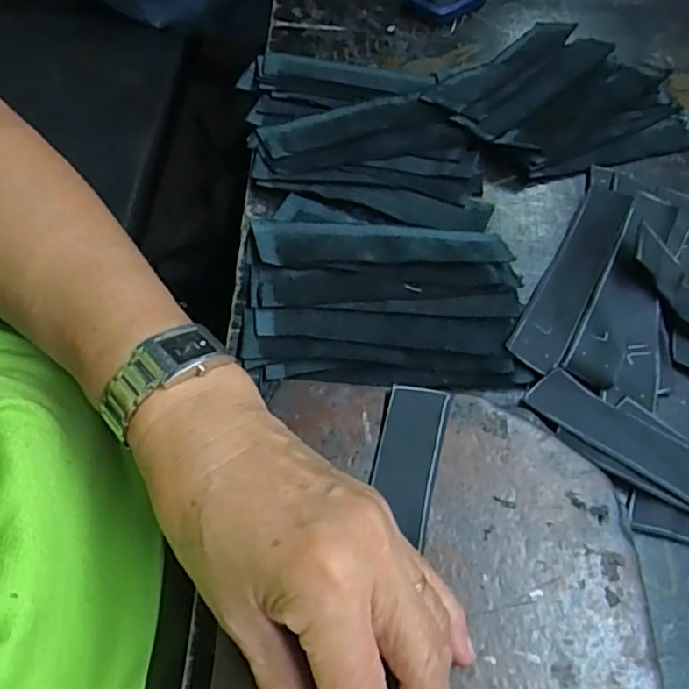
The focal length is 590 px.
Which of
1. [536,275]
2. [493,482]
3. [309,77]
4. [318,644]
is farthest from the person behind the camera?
[309,77]

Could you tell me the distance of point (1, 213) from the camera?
261mm

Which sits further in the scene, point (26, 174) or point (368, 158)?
point (368, 158)

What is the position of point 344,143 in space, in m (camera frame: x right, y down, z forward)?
(0.000, -0.120, 0.354)

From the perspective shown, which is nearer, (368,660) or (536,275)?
(368,660)

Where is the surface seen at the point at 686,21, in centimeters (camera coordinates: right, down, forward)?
(24.4, -23.1, 42.3)

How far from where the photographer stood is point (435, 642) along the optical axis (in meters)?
0.187

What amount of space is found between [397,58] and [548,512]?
309mm

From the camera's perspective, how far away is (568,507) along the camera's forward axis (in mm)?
257

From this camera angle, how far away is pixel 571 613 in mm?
239

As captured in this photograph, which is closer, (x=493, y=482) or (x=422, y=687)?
(x=422, y=687)

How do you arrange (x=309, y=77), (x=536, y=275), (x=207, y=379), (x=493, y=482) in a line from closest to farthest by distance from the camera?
(x=207, y=379)
(x=493, y=482)
(x=536, y=275)
(x=309, y=77)

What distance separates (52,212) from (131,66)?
1.818 ft

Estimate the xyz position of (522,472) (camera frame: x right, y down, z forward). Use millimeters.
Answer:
(80, 57, 263)

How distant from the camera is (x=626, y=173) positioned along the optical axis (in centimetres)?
36.4

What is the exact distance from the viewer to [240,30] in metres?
0.728

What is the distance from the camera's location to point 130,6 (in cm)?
72.6

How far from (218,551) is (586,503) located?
0.531ft

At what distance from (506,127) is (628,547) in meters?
0.249

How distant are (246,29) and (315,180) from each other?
1.599ft

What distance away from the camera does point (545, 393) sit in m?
0.290

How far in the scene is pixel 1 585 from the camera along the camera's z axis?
0.219m

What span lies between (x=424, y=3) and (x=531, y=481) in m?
0.340
